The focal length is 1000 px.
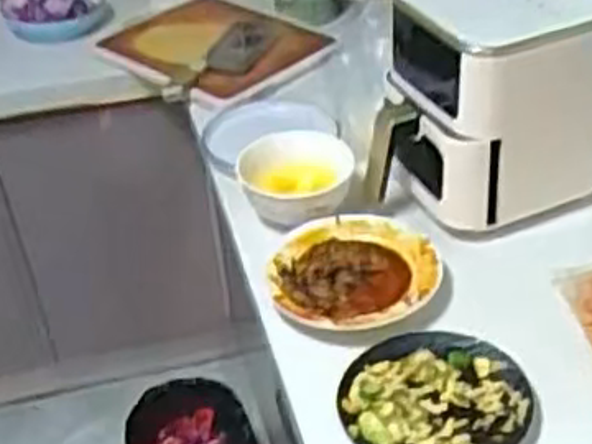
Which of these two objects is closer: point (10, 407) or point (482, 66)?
point (482, 66)

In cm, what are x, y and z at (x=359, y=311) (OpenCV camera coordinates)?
(8.0, 11.3, 125.8)

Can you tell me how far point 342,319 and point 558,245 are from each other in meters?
0.36

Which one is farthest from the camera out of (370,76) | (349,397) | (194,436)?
(194,436)

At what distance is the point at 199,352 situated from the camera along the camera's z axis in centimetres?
242.4

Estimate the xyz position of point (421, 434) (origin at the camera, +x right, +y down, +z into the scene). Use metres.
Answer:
(0.140, 0.238, 1.103)

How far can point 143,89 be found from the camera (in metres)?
2.07

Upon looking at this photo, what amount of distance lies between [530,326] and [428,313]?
250 millimetres

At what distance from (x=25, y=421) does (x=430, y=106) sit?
1491 millimetres

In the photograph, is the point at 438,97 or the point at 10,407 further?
the point at 10,407

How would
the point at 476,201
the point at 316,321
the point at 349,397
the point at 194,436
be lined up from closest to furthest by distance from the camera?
the point at 349,397
the point at 316,321
the point at 476,201
the point at 194,436

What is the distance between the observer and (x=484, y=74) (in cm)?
128.5

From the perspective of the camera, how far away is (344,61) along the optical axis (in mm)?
1681

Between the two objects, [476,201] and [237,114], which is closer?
[476,201]

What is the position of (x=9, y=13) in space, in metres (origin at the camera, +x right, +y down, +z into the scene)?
(-0.641, -0.465, 2.300)

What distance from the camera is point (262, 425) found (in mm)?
2150

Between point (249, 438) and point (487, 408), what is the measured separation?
3.065 ft

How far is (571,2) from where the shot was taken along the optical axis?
1.36 m

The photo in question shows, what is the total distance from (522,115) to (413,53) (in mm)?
217

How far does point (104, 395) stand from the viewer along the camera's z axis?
2.47 m

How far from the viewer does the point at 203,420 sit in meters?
2.02

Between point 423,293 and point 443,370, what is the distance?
13.7 cm

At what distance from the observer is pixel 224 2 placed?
2173 mm
